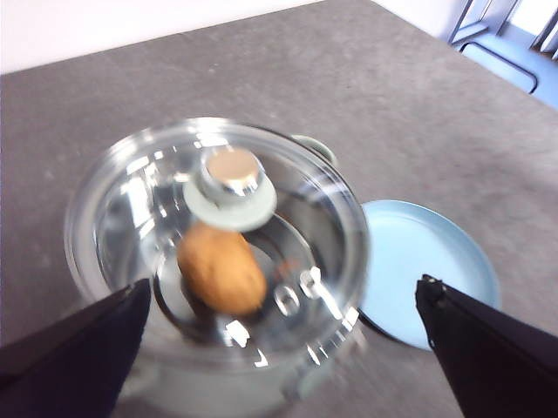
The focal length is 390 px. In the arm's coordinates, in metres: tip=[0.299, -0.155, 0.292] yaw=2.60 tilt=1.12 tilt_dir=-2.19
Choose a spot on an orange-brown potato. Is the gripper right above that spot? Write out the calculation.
Orange-brown potato: at (221, 267)
Where the gripper would land: below the image
Gap right in the image ≈ -0.031 m
Gap up in the image ≈ 0.126 m
Image right, in the arm's axes = (cos(yaw), sin(yaw)) = (cos(2.60), sin(2.60)) = (-0.857, 0.516)
Image up, in the arm's axes = (-sin(yaw), cos(yaw)) = (-0.516, -0.857)
Move = gap right × image right + gap up × image up = -0.031 × (-0.857, 0.516) + 0.126 × (-0.516, -0.857) = (-0.038, -0.124) m
New position = tip + move = (0.299, -0.155) + (-0.038, -0.124) = (0.261, -0.279) m
Length of the move = √((-0.038)² + (-0.124)²) = 0.130 m
Lined up (within 0.02 m)? 0.130 ≥ 0.02, so no
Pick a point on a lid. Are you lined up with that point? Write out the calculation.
Lid: at (219, 236)
Where the gripper would land: below the image
Gap right in the image ≈ -0.036 m
Gap up in the image ≈ 0.156 m
Image right, in the arm's axes = (cos(yaw), sin(yaw)) = (cos(2.60), sin(2.60)) = (-0.857, 0.516)
Image up, in the arm's axes = (-sin(yaw), cos(yaw)) = (-0.516, -0.857)
Move = gap right × image right + gap up × image up = -0.036 × (-0.857, 0.516) + 0.156 × (-0.516, -0.857) = (-0.050, -0.152) m
New position = tip + move = (0.299, -0.155) + (-0.050, -0.152) = (0.249, -0.307) m
Length of the move = √((-0.050)² + (-0.152)²) = 0.160 m
Lined up (within 0.02 m)? 0.160 ≥ 0.02, so no
